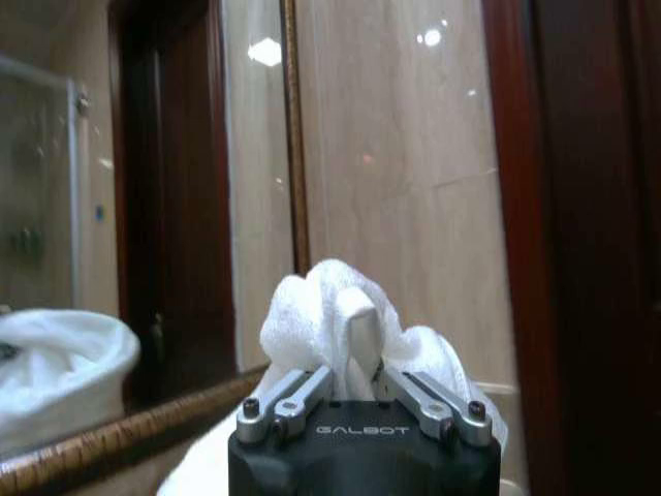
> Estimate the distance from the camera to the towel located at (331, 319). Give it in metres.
0.186 metres.
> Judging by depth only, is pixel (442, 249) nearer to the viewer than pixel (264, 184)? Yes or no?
Yes.
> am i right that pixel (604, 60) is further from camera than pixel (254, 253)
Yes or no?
No.
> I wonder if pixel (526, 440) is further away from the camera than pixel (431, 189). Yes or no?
No.
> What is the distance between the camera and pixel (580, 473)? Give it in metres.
0.548 metres.
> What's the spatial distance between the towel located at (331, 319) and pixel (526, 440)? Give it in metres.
0.519 metres.
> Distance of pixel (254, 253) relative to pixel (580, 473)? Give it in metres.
0.811 metres.
